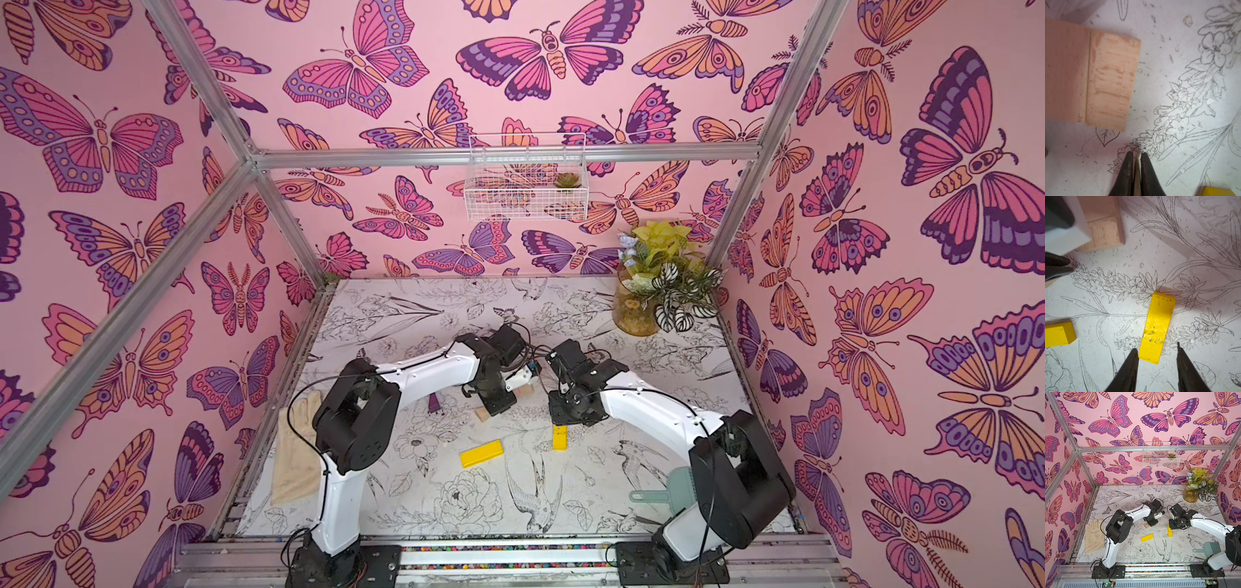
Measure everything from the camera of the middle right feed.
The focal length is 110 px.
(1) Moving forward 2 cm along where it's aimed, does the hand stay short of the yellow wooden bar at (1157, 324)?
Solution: yes
